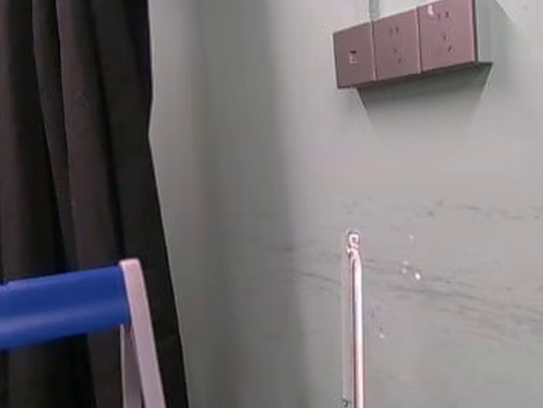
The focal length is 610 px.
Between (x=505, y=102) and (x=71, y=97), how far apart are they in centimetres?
70.1

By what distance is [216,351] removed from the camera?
4.907 feet

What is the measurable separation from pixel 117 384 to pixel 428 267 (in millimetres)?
582

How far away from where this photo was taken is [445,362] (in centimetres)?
87.2

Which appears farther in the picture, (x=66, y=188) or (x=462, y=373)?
(x=66, y=188)

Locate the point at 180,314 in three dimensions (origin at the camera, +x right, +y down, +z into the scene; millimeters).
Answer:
(-241, 298, 1632)

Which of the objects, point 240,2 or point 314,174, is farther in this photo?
point 240,2

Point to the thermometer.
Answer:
[351, 361]

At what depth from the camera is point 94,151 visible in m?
1.049

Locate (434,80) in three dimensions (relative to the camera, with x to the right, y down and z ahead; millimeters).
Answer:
(227, -171, 835)

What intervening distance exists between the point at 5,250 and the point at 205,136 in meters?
0.485

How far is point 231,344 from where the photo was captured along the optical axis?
142.0 centimetres

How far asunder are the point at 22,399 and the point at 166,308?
1.093 ft

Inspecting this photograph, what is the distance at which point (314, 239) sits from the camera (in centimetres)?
110.6

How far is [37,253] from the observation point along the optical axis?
46.17 inches

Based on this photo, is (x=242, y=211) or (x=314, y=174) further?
(x=242, y=211)

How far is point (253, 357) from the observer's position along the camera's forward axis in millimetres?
1346

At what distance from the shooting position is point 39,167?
3.861 ft
